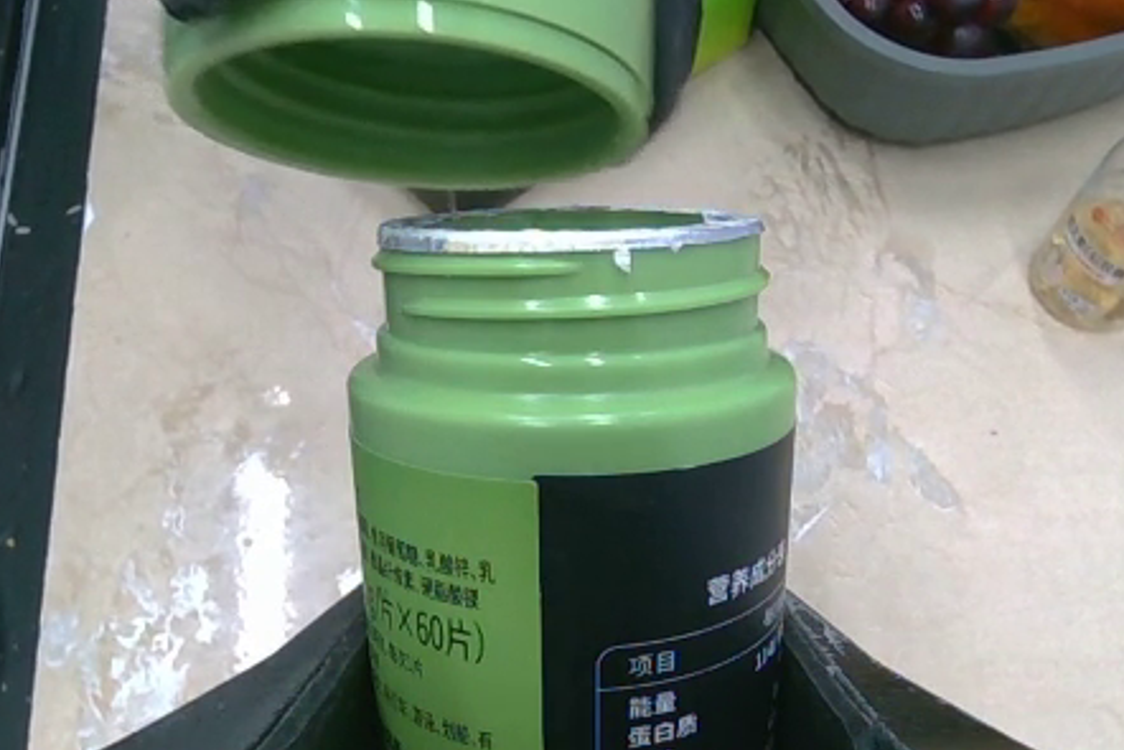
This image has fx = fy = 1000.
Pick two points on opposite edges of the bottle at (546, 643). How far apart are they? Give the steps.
True size ≈ 4.5 cm
Edge pixels: (370, 643), (779, 643)
Size in pixels = 779 − 370 = 409 px
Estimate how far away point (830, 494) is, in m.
0.381
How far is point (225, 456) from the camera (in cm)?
37.4
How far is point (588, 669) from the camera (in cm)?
9.7
